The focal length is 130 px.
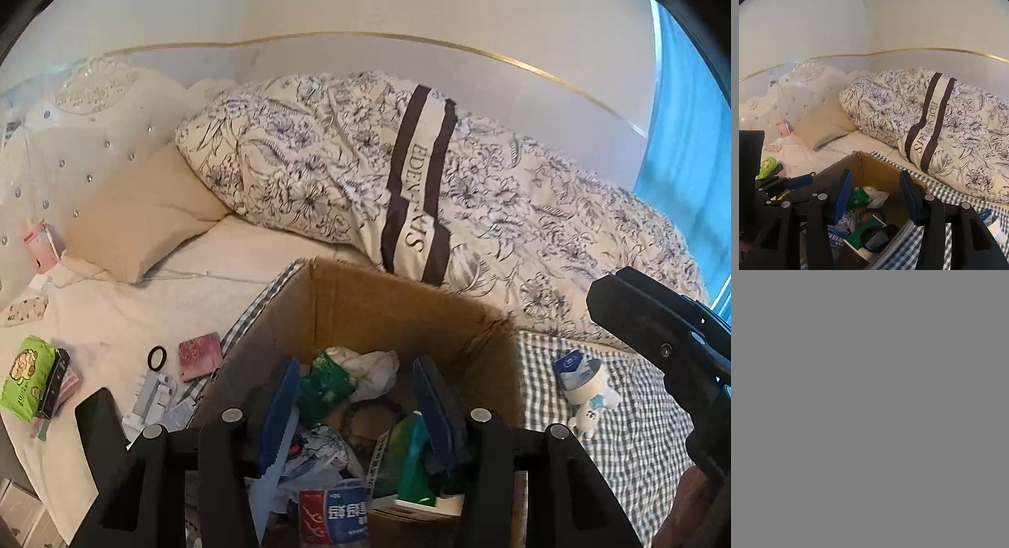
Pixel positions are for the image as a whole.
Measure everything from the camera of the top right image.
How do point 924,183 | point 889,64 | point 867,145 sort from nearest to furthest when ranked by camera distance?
point 924,183 → point 867,145 → point 889,64

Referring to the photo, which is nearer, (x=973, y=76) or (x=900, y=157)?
(x=900, y=157)

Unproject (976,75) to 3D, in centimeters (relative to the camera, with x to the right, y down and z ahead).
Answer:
(80.7, -48.4, 69.6)

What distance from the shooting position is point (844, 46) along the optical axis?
114.6 centimetres

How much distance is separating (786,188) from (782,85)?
999mm

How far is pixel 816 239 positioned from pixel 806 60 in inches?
49.09

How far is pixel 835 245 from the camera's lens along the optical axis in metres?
0.19

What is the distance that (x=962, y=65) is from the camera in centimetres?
74.3

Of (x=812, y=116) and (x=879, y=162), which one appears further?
(x=812, y=116)

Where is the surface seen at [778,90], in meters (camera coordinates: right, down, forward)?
(-0.755, -0.357, 0.759)

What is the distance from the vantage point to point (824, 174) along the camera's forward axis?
0.29 m

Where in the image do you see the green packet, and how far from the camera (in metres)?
[858,194], 0.331 metres

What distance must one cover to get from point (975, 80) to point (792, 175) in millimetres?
1346

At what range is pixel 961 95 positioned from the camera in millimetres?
529

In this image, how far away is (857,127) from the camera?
2.543ft

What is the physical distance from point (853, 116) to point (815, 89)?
21.14 inches

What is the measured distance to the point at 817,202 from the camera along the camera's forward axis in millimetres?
69

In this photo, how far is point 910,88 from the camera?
2.218ft
